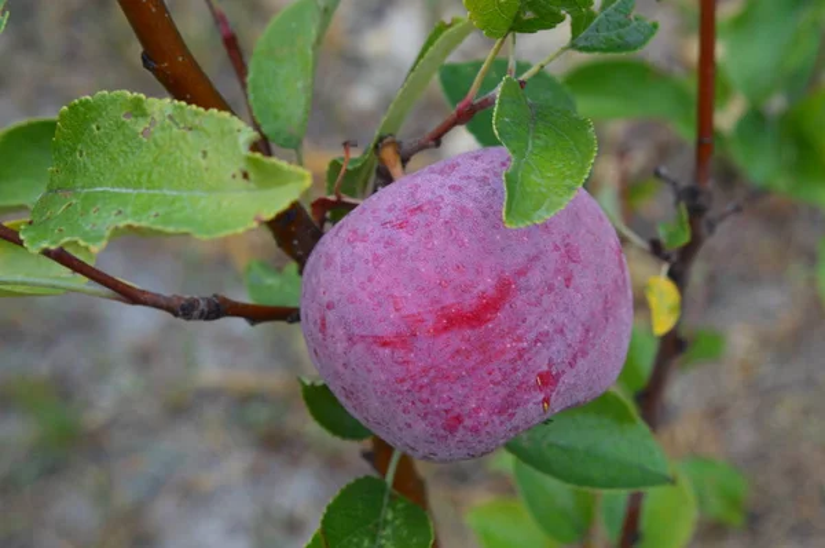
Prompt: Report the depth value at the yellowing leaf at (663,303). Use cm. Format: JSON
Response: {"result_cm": 35.3}

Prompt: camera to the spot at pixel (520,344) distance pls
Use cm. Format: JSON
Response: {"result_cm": 28.6}

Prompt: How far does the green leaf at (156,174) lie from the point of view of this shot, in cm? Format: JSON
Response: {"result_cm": 26.4}

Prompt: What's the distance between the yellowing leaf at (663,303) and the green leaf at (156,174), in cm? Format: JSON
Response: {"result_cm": 15.1}

